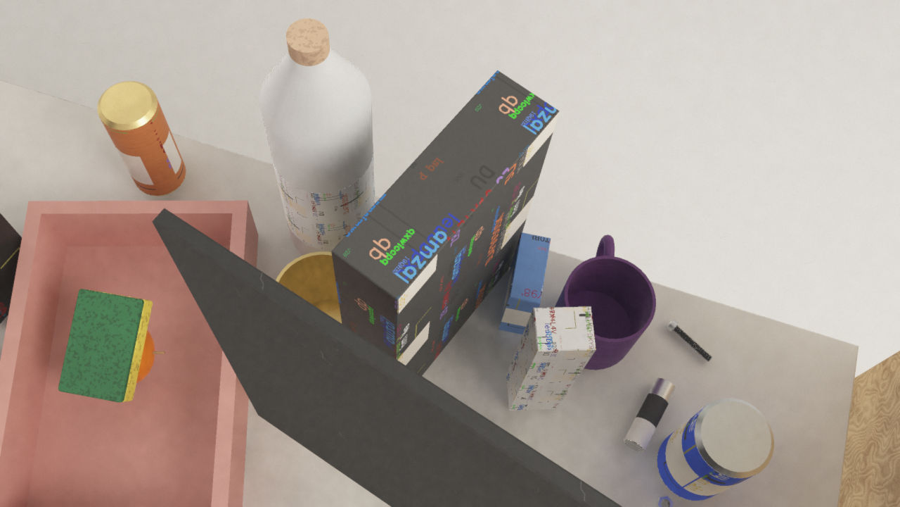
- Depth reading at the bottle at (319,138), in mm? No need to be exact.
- Looks like 688 millimeters.
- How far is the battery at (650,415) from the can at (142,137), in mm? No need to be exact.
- Just about 534 millimeters.
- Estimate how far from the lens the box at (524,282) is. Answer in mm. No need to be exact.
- 813 millimeters from the camera.
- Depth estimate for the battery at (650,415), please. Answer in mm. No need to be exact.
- It's roughly 838 millimeters from the lens.
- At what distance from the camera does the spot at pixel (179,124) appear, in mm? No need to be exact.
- Its depth is about 1706 millimeters.
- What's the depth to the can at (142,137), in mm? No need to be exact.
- I'd estimate 822 millimeters.
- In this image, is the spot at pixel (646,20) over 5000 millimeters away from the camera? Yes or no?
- No.
